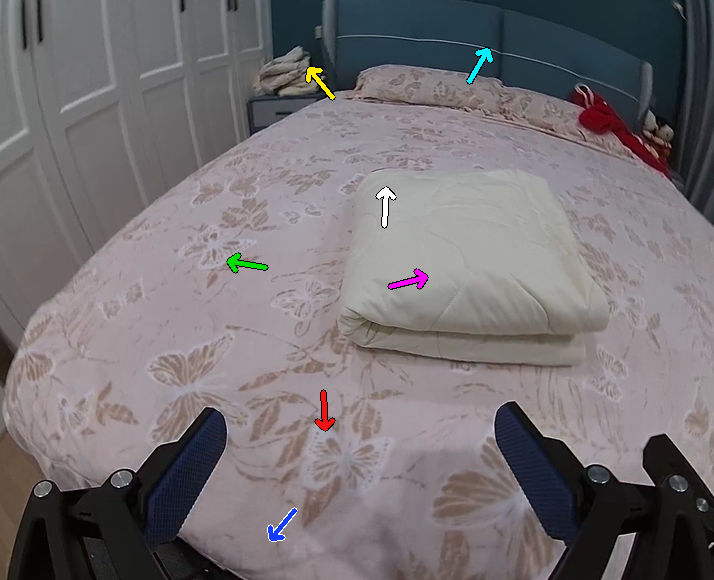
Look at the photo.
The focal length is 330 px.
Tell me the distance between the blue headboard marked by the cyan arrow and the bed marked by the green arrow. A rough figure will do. 68 inches.
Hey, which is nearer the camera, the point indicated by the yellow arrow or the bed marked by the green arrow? The bed marked by the green arrow.
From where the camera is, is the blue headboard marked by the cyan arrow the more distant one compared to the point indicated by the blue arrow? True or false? True.
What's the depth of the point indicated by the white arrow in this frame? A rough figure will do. 15 inches.
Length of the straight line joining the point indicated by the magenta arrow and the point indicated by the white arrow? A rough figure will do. 6 inches.
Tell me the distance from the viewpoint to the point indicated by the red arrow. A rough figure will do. 10 inches.
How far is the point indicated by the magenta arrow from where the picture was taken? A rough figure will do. 10 inches.
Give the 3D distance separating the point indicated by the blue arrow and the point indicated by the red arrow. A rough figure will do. 4 inches.
